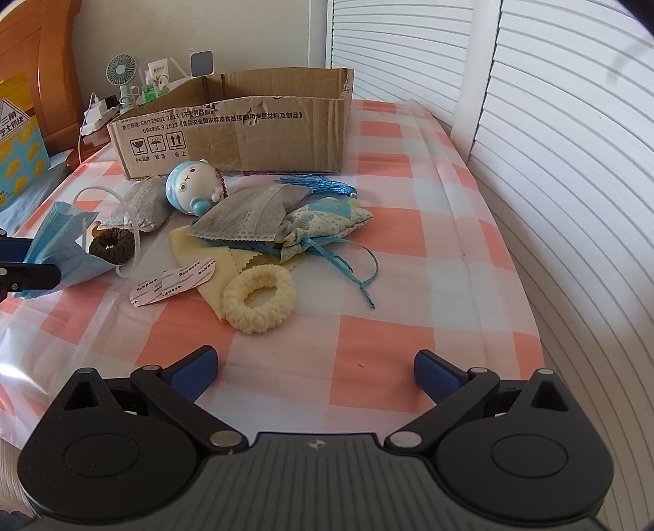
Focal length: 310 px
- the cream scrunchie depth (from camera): 6 inches
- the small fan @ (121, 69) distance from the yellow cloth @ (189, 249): 33 inches
